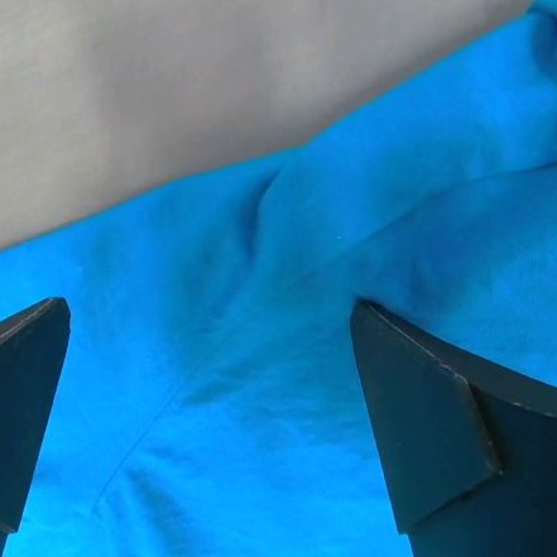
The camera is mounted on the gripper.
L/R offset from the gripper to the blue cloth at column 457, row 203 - 7 centimeters to the right.
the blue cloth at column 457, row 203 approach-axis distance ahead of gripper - 1 centimeter.
